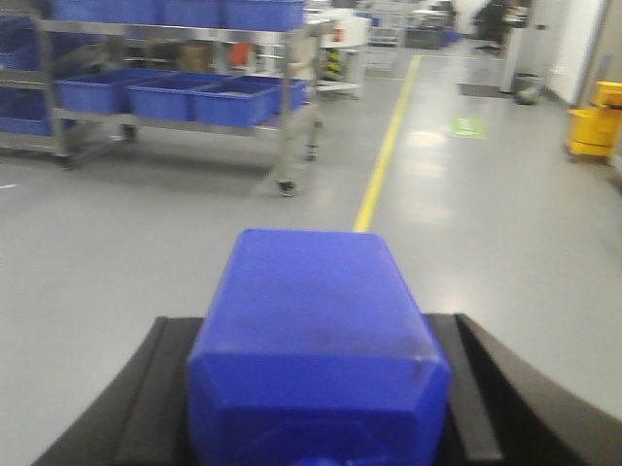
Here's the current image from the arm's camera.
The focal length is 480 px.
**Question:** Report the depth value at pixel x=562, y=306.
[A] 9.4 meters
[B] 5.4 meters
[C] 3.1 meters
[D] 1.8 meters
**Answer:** [D]

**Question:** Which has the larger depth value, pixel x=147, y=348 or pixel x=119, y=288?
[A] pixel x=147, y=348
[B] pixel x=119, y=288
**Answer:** [B]

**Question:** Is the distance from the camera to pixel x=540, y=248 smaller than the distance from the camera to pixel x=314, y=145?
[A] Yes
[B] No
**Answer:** [A]

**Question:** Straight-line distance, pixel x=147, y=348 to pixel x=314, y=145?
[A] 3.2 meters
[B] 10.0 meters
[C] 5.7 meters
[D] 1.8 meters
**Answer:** [A]

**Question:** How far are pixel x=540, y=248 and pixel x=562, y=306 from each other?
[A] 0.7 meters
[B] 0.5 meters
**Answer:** [B]

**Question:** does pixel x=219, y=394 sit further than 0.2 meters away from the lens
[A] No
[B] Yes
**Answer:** [A]

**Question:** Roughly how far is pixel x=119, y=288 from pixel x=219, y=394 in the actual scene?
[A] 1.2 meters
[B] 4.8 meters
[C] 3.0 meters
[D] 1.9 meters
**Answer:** [D]

